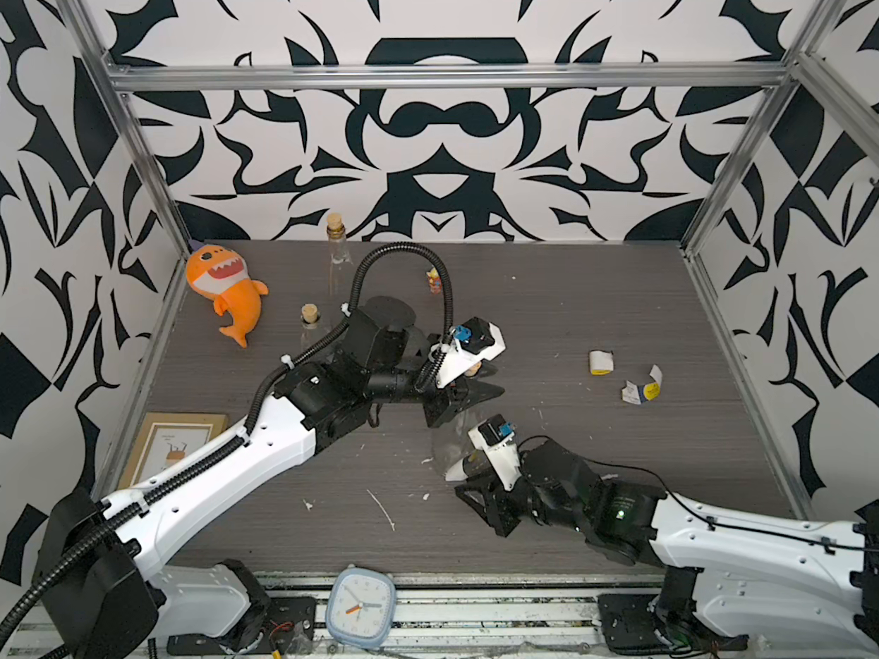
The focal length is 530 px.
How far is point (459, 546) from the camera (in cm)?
82.8
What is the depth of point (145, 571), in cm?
41.9
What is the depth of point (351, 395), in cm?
55.7
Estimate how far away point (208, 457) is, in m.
0.461
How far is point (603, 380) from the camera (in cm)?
100.8
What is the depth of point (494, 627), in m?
0.766
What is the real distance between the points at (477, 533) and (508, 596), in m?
0.097
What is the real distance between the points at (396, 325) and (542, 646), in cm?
52.7
